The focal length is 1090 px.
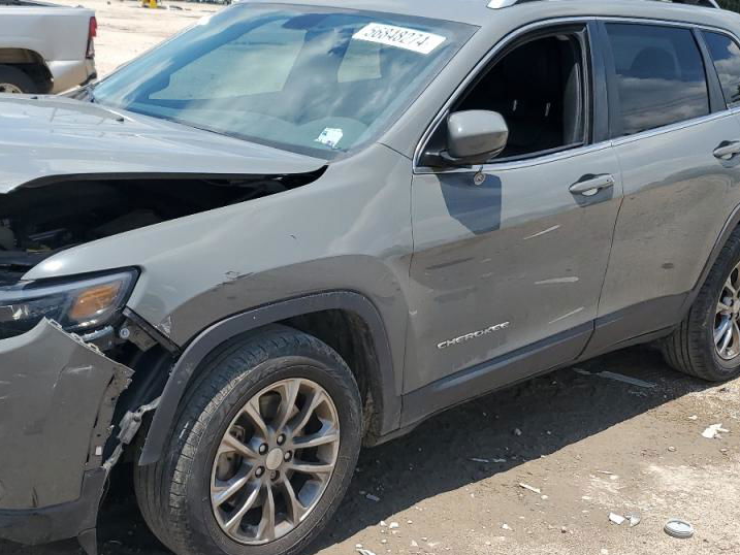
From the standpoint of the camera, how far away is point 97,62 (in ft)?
69.1

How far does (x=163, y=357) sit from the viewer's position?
319 cm

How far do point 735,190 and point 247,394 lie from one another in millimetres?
3088

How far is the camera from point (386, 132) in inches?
152

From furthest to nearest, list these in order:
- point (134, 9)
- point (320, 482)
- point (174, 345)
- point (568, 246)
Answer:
point (134, 9) → point (568, 246) → point (320, 482) → point (174, 345)

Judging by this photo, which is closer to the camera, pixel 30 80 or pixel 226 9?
pixel 226 9

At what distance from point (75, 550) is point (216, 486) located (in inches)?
26.2

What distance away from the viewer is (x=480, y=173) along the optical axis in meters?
4.07

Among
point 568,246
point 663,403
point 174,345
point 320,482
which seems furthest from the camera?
point 663,403

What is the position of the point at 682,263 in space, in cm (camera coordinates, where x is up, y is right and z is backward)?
(6, 144, -525)

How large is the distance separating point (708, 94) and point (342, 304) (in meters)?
2.69

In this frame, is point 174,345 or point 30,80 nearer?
point 174,345

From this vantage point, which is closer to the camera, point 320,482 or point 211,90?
point 320,482

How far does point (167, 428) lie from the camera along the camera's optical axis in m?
3.21

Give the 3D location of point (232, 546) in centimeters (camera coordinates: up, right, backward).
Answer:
(-87, -44, -350)

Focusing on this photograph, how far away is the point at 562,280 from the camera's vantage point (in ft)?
14.7

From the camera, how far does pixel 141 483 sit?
3.26 meters

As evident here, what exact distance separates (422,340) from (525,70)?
4.55 feet

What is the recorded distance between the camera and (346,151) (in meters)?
3.81

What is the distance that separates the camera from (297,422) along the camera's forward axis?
3.62 m

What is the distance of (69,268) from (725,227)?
357 cm

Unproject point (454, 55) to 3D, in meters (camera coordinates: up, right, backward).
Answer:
(0.82, 0.31, -4.10)

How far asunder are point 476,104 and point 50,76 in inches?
289
